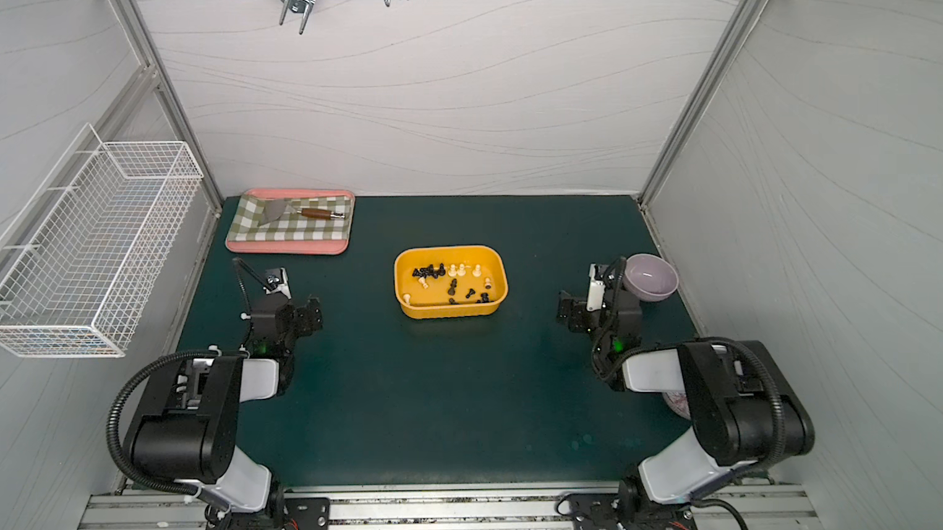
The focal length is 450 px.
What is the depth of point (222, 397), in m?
0.484
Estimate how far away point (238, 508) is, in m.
0.605
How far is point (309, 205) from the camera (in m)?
1.213
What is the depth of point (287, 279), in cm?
87.4
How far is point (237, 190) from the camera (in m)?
1.236
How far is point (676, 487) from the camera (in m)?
0.594
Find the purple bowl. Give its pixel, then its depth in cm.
(646, 277), 104.9 cm
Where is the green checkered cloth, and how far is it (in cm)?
(247, 224), 117.0 cm
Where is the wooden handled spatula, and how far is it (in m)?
(274, 209), 1.204 m
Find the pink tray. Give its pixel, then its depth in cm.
(322, 247), 112.8 cm
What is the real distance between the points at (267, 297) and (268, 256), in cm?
37.6
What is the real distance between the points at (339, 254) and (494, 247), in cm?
37.6
